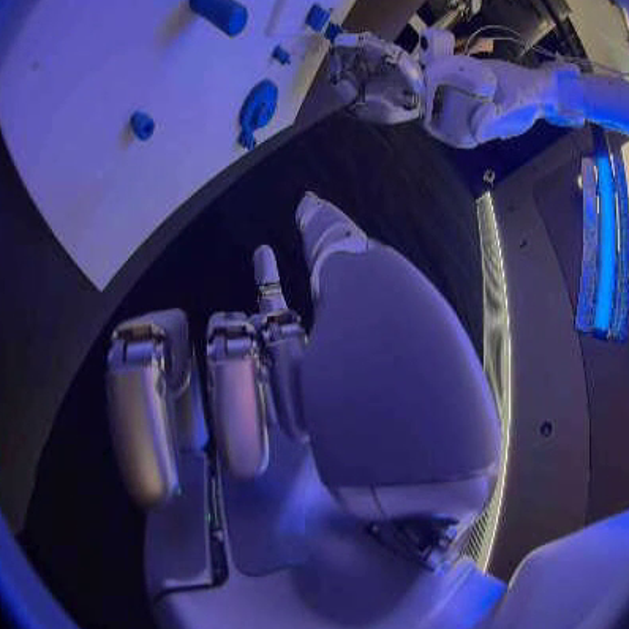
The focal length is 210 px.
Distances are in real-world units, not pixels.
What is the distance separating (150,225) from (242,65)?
0.558ft

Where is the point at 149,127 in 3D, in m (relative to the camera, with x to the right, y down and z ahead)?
(-0.109, -0.094, 0.093)

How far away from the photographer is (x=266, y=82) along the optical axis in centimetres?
19.2

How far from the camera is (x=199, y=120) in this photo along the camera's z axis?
15.7cm

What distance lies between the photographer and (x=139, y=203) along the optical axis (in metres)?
0.156

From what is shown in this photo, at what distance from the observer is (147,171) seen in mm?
140

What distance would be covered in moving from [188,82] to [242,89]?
83 millimetres

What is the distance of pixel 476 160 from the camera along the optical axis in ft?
5.855

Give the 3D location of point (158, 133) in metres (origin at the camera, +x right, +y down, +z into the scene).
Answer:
(-0.130, -0.115, 0.123)

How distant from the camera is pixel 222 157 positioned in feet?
0.792

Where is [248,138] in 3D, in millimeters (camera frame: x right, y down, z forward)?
(-91, -189, 243)

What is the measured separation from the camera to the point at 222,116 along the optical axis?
180mm

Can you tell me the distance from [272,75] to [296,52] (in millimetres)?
42

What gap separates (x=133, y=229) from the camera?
0.560ft

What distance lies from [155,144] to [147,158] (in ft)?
0.039

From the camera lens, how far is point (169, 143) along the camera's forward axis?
0.468ft
